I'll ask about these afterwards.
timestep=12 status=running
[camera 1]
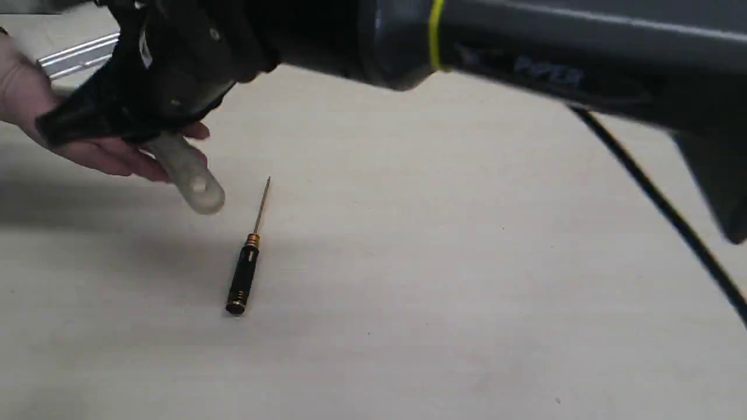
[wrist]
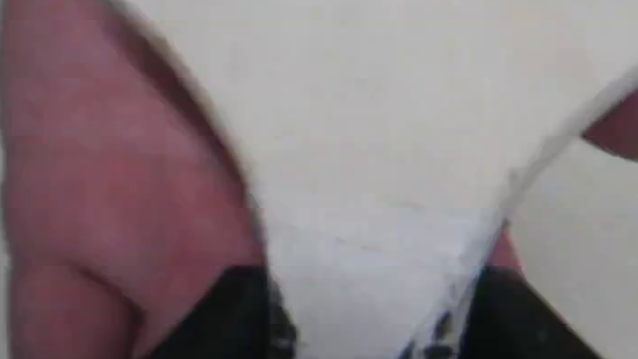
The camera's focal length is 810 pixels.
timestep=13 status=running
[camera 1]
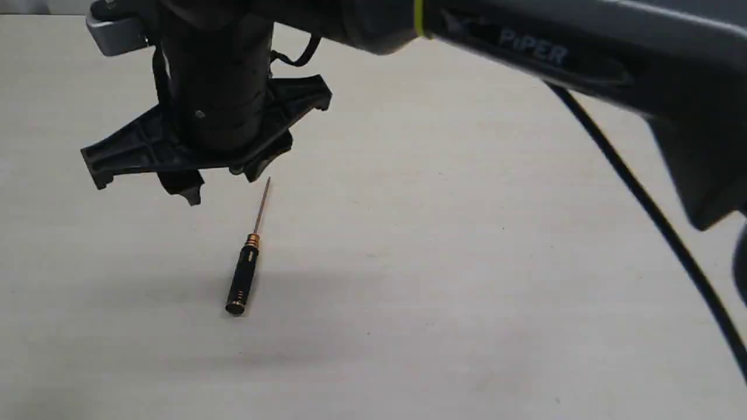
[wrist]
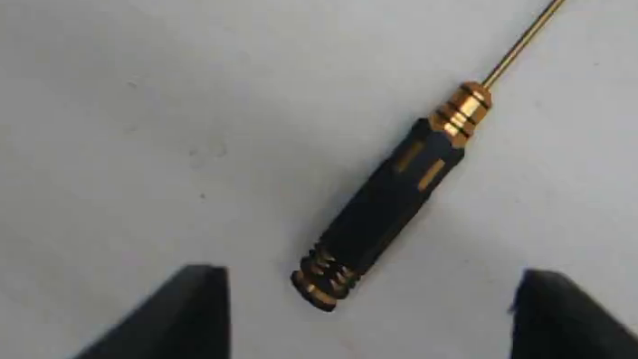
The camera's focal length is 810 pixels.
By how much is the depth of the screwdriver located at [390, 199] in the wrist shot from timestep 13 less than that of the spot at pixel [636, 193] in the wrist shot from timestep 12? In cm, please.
4.2 centimeters

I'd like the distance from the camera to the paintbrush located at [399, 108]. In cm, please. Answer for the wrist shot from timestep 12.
roughly 10.0 centimeters

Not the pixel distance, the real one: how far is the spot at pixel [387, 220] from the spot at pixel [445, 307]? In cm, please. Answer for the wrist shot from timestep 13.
roughly 3.8 centimeters

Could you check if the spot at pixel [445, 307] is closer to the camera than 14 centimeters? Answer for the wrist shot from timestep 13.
no

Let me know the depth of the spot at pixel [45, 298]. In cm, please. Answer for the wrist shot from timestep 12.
roughly 11.8 centimeters

